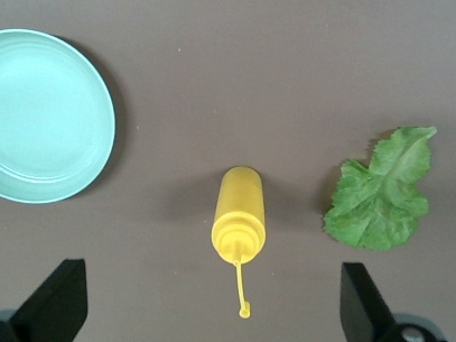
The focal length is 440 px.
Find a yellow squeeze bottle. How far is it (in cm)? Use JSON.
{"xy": [239, 223], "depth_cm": 31.6}
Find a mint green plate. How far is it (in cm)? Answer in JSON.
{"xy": [25, 109], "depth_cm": 49.5}
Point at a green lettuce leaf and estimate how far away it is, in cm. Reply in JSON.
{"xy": [379, 206], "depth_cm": 50.5}
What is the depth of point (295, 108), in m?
0.494
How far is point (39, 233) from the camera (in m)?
0.534
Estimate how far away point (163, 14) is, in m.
0.475
